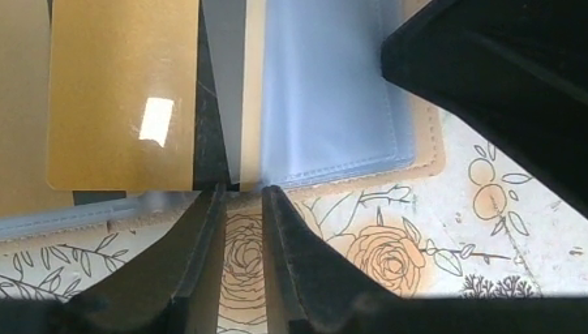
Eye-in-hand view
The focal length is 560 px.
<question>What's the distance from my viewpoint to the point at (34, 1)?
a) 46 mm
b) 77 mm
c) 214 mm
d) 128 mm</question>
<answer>d</answer>
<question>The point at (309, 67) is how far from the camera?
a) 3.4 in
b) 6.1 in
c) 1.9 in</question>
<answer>b</answer>
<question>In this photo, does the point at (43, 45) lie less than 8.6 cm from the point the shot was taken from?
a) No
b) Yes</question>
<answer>a</answer>
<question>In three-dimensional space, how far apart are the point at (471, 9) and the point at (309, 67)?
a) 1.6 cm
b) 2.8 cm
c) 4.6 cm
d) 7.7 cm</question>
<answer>c</answer>
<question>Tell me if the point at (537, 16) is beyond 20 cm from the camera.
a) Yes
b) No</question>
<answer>b</answer>
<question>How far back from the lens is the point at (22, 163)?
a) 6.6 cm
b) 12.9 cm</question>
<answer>b</answer>
